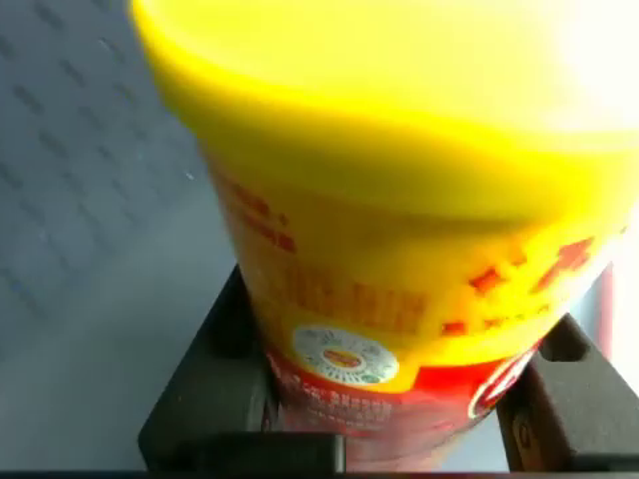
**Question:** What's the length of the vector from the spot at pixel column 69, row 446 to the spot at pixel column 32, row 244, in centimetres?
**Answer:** Somewhere around 10.2 cm.

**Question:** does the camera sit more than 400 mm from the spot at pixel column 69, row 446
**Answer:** No

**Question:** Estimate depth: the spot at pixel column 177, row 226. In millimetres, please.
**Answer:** 299 mm, roughly.

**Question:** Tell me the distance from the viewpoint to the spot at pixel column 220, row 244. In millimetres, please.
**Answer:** Approximately 289 mm.

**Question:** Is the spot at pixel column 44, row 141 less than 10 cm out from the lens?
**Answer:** No

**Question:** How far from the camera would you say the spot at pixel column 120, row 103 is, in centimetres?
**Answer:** Approximately 25.7 cm.

